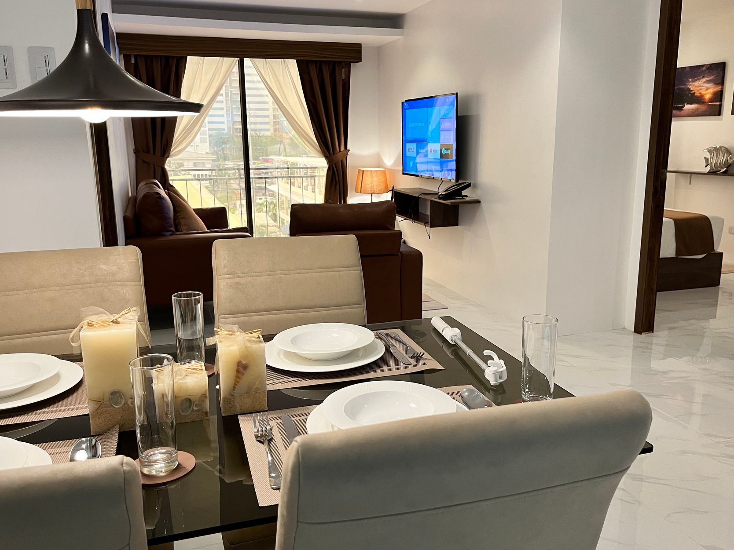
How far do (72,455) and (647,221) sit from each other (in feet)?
12.1

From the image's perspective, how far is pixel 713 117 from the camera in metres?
6.37

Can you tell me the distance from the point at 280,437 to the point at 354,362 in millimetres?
405

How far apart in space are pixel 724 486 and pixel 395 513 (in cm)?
205

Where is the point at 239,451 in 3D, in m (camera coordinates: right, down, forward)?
(-0.23, 0.31, 1.11)

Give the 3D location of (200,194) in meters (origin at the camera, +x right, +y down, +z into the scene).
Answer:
(-1.82, -0.89, 6.91)

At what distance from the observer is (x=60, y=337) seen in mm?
1831

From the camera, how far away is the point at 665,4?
3.62 meters

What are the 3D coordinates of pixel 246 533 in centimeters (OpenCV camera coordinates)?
(-27, 59, 144)

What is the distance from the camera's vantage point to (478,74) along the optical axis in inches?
182

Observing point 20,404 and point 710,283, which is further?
point 710,283

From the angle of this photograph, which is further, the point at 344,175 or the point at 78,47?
the point at 344,175

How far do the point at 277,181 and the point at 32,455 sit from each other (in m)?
6.23

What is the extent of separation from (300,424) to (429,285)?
4449 millimetres

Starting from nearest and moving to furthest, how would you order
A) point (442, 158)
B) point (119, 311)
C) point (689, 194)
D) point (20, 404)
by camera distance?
point (20, 404) < point (119, 311) < point (442, 158) < point (689, 194)

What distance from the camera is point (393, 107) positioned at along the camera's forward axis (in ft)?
21.7

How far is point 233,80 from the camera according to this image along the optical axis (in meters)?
6.79

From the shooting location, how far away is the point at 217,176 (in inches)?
272

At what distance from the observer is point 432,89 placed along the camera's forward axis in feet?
17.8

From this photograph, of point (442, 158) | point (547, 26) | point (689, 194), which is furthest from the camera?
point (689, 194)

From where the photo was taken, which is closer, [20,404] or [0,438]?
[0,438]

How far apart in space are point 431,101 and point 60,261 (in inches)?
153

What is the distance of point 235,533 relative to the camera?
1.45 m
